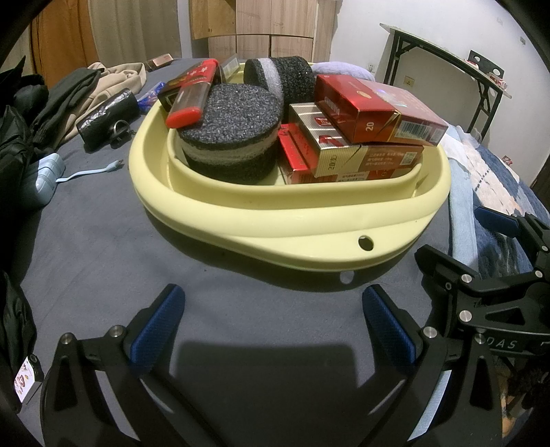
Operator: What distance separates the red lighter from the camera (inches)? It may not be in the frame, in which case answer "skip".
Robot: Around 3.7in.
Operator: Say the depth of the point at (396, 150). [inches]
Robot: Around 4.2in.
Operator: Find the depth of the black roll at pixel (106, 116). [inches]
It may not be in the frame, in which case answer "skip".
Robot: Around 5.9in.
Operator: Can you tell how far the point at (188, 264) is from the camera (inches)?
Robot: Around 4.3in.
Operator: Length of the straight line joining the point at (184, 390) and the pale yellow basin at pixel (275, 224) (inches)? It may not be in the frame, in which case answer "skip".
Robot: Around 3.6in.
